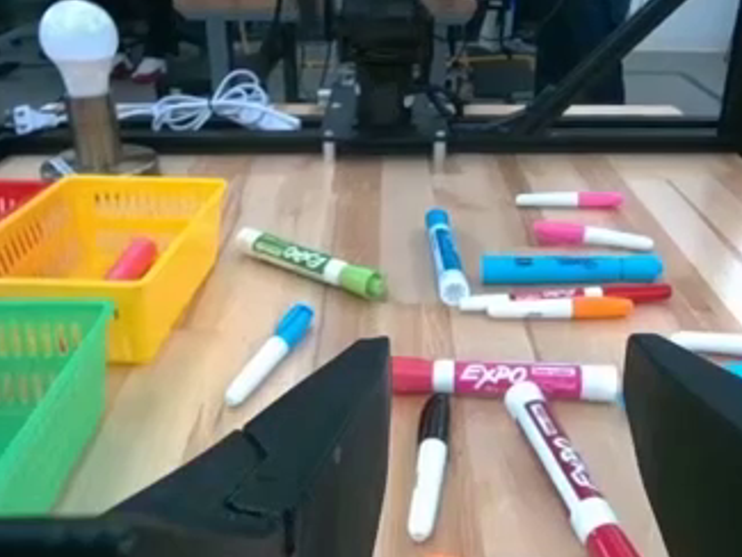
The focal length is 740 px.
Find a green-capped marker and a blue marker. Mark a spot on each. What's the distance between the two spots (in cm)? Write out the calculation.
Green-capped marker: pixel (268, 247), depth ≈ 50.4 cm
Blue marker: pixel (512, 270), depth ≈ 48.8 cm
Gap in the image plane ≈ 16.6 cm
Depth gap = 50.4 − 48.8 = 1.6 cm
Distance = √(gap in the image plane² + depth gap²) = √(16.6² + 1.6²) = 16.7 cm
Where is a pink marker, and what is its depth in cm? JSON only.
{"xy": [567, 382], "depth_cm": 37.5}
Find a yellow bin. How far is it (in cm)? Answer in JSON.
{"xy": [44, 256], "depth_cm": 46.2}
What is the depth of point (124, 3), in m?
4.04
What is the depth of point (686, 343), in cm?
42.3
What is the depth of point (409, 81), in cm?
71.0
